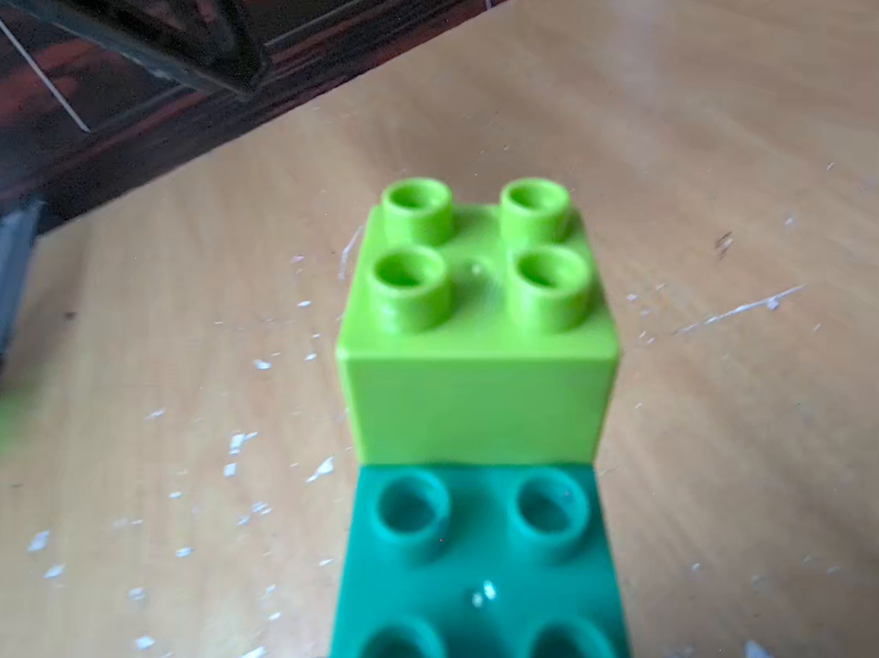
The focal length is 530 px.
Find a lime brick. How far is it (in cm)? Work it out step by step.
Location: (479, 334)
Edge pixels: (343, 321), (613, 321)
Span in pixels = 613 - 343 = 270 px
Physical span ≈ 3.3 cm
Distance from the camera = focal length × physical span / span in pixels = 530 × 3.3 / 270 = 6.5 cm
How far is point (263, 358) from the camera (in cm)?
31.2
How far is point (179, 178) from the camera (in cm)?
52.0
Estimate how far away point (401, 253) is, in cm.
6.7
